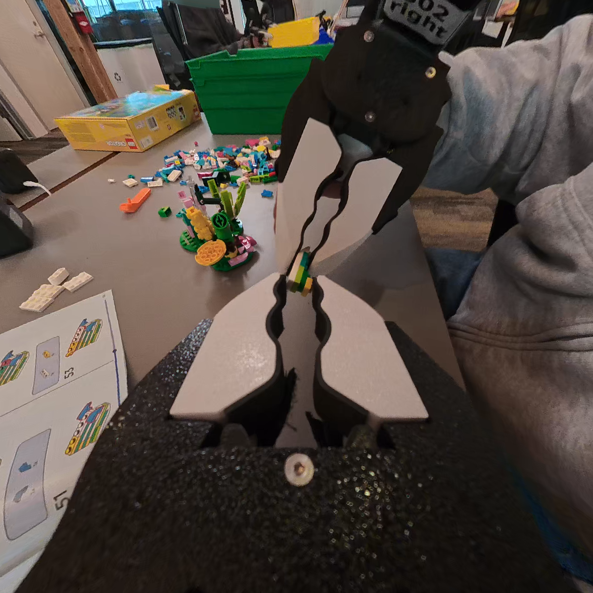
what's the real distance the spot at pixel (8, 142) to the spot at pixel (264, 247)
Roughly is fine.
approximately 201 inches
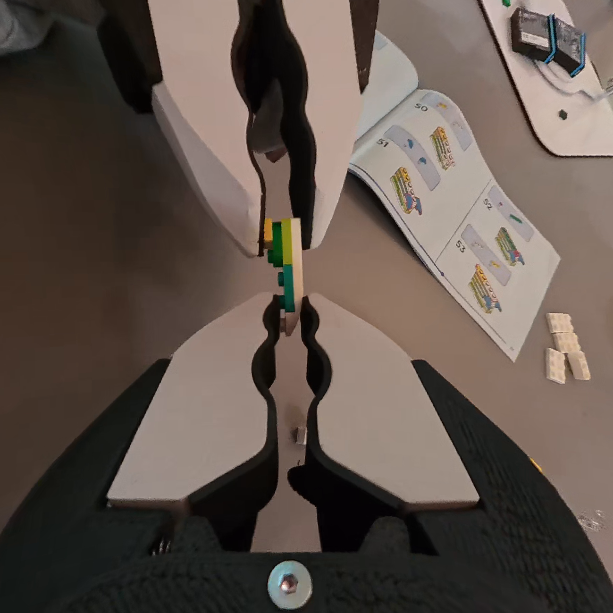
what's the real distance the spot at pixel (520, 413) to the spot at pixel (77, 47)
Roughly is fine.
approximately 14 inches
